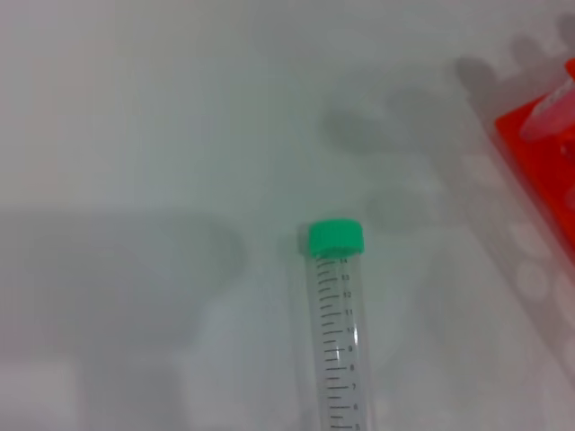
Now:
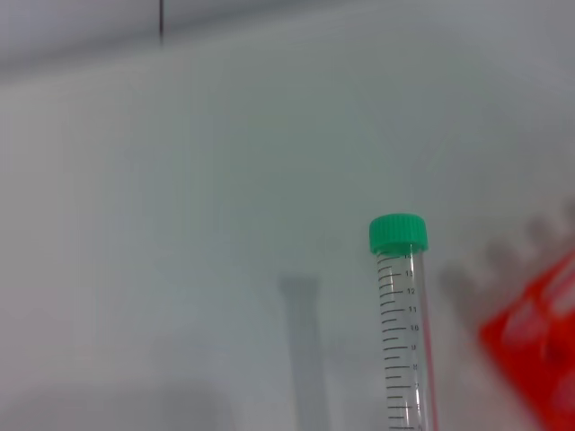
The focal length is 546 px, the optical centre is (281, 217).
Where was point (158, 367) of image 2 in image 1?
[121, 139]
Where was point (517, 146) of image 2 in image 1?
out of view
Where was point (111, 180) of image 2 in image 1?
out of view
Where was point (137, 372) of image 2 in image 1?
[95, 141]
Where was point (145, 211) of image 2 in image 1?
out of view
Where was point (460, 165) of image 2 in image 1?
out of view
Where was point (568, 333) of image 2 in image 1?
out of view
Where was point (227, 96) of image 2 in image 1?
out of view
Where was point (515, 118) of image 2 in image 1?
out of view
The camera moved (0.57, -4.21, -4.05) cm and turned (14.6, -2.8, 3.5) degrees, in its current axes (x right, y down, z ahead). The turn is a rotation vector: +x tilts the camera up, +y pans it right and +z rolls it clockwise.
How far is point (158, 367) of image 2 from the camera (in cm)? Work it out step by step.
In image 1: (121, 139)
Lens distortion: small
With the camera's turn undone = (121, 139) rotated by (-14.6, 2.8, -3.5) degrees = (150, 288)
Parallax in y = 288 - 367 = -79 px
Pixels from centre = 288 - 217 = 71 px
Depth = (focal length * move down - pixels from centre * move ahead) / parallax = (546 * (-4.21) - 71 * (-4.05)) / (-79) = (-2298.66 - (-287.55)) / (-79) = -2011.11 / (-79) = 25.5 cm
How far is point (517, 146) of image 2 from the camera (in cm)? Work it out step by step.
In image 1: out of view, so can't triangulate
Depth ~ 38.5 cm
